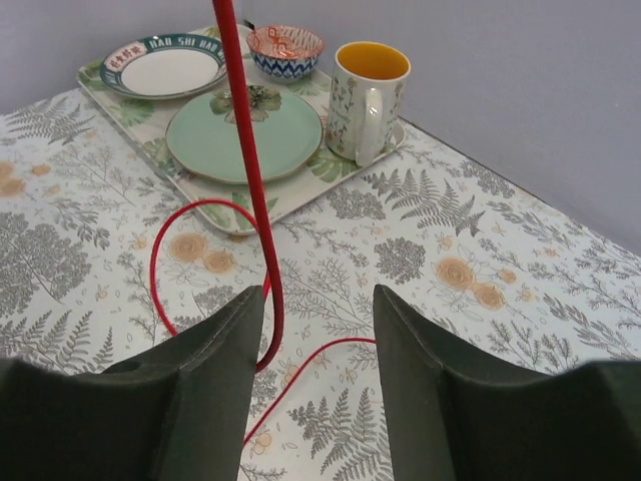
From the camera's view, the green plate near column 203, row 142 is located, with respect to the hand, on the left.
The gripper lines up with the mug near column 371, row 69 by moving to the right.
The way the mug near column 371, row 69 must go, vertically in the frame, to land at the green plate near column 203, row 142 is down.
